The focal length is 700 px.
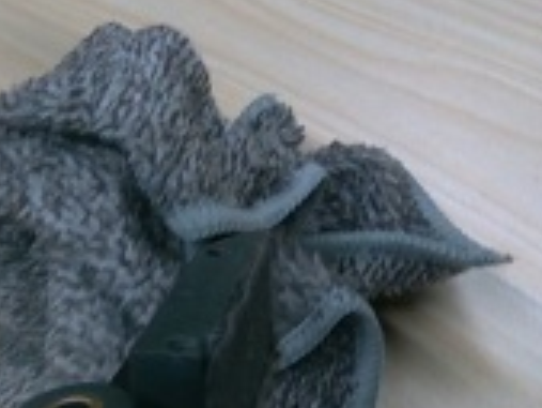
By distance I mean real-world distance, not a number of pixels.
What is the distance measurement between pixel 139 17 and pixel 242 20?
44mm

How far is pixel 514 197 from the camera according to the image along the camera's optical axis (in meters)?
0.192

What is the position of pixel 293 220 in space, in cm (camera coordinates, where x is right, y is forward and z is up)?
(0.5, 15.4, -0.4)

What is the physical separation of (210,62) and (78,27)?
67mm

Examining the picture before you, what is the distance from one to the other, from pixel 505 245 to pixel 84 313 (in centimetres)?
11.6

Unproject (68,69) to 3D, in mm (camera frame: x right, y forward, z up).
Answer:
(-39, 146, 26)

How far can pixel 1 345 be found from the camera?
0.163 metres

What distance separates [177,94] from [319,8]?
140 millimetres

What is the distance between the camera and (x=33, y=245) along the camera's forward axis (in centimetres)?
14.7

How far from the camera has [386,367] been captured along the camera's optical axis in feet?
0.564

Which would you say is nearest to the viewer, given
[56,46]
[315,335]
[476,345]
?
[315,335]

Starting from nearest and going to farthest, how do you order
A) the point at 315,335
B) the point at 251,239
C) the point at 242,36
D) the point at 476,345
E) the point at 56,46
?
1. the point at 251,239
2. the point at 315,335
3. the point at 476,345
4. the point at 242,36
5. the point at 56,46

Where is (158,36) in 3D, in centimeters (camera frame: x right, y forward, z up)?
(-2.1, 14.4, 3.3)

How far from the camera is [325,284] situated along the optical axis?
0.458ft

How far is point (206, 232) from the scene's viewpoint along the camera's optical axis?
0.119 m

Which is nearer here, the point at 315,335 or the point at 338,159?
the point at 315,335

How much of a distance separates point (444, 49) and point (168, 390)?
0.630 feet

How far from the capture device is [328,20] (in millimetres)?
259

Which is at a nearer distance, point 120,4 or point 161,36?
point 161,36

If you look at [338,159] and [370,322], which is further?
[338,159]

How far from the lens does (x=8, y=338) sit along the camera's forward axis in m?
0.160

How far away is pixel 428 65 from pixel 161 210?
0.135 m

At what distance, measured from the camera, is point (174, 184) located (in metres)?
0.133
